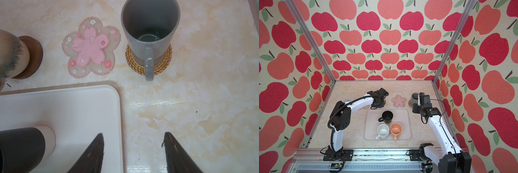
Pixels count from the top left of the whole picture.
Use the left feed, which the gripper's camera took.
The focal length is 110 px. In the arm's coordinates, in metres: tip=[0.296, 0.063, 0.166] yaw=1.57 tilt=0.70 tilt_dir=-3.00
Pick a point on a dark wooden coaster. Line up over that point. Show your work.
Dark wooden coaster: at (35, 55)
Going straight down, the gripper lands at: (141, 117)
Error right in the picture: about -0.269 m
Error up in the picture: about 0.141 m
Picture right, in the arm's axes = (cos(yaw), sin(yaw)) = (cos(1.57), sin(1.57)) = (0.001, 1.000)
Picture up, in the arm's axes = (-sin(yaw), cos(yaw)) = (-1.000, 0.001)
Move = error right * picture right + error up * picture up = -0.269 * (0.001, 1.000) + 0.141 * (-1.000, 0.001) = (-0.141, -0.269) m
New position = tip + move = (0.296, 0.063) + (-0.141, -0.269) = (0.155, -0.206) m
Distance to move = sqrt((-0.141)^2 + (-0.269)^2) = 0.304 m
Lined up already (within 0.02 m)? 0.304 >= 0.02, so no
